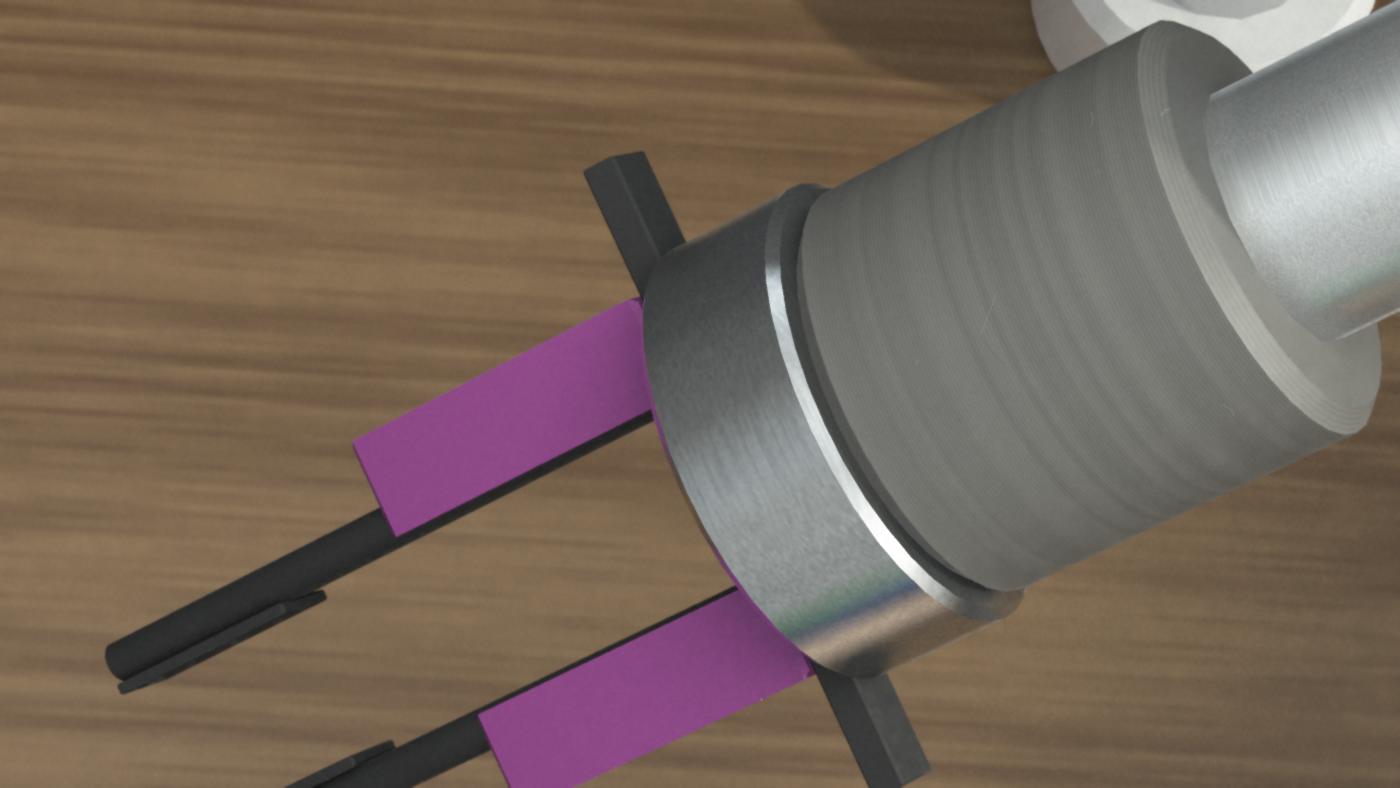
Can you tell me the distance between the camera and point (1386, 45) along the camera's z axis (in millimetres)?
677

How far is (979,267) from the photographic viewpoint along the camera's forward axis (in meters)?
0.686

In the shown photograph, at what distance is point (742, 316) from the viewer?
70.3cm

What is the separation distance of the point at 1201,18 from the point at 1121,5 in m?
0.017

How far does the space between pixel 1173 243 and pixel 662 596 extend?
0.295 metres

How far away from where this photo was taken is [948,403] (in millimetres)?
689

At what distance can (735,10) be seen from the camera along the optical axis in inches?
39.49

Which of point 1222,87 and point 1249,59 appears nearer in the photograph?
point 1222,87

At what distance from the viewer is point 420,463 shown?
753 millimetres

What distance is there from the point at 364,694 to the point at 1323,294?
1.003 ft

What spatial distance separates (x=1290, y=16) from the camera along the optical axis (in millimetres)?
976

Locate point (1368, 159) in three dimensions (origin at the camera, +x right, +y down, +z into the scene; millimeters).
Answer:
(94, -33, 673)

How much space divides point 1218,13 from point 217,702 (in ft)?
0.808

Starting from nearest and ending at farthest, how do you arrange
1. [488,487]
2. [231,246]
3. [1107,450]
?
[1107,450] → [488,487] → [231,246]

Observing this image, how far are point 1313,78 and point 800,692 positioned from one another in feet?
0.958

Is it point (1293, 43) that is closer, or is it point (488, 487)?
point (488, 487)

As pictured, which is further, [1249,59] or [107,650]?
[1249,59]

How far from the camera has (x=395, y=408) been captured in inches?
37.82

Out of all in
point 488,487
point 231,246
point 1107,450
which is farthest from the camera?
point 231,246

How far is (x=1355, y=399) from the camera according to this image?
0.696 meters

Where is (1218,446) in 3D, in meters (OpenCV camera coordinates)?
(0.075, 0.008, 0.688)

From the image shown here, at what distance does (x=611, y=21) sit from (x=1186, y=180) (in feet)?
1.114

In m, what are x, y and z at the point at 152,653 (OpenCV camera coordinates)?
(-0.089, 0.042, 0.778)
